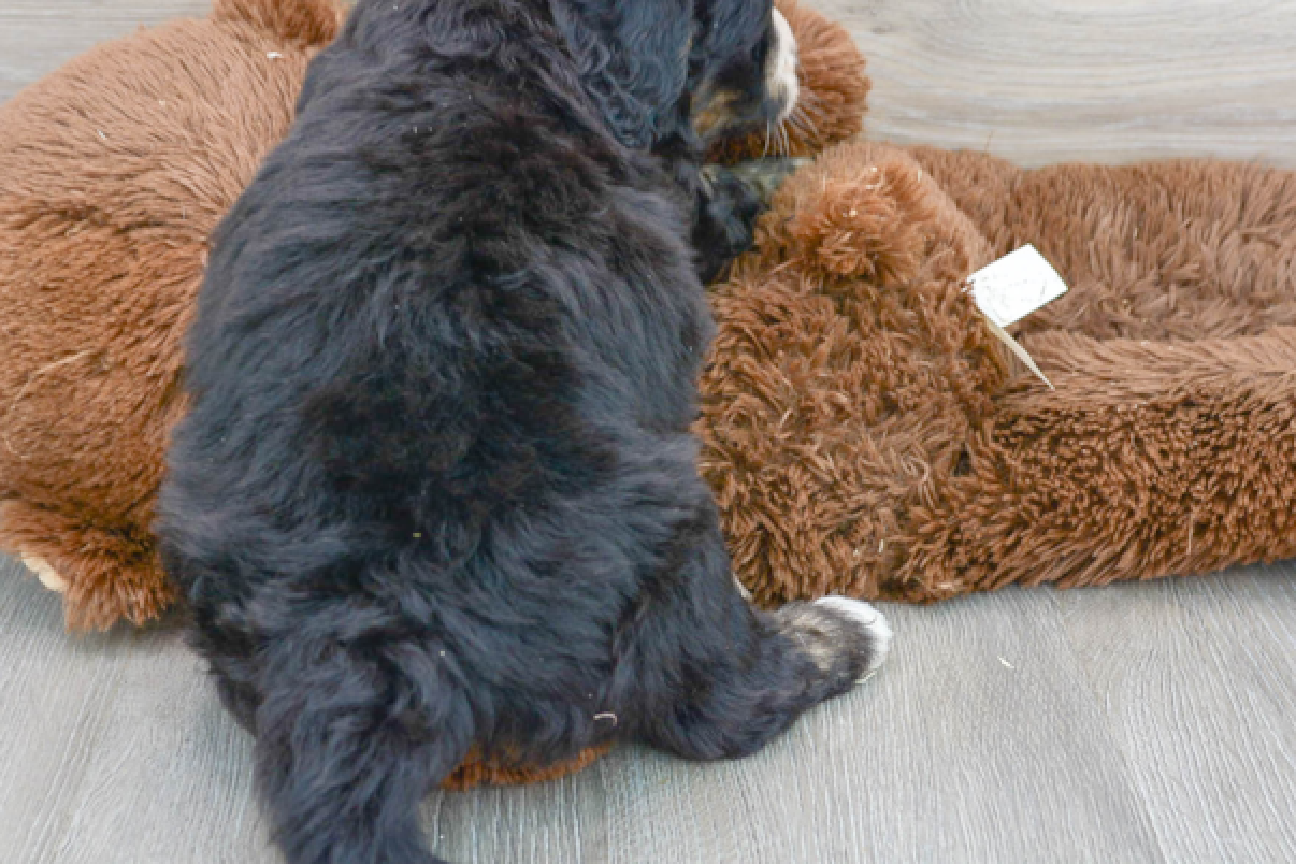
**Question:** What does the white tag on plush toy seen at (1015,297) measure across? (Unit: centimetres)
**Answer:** 3.5 centimetres.

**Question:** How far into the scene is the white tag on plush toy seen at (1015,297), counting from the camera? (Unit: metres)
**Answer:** 0.715 metres.

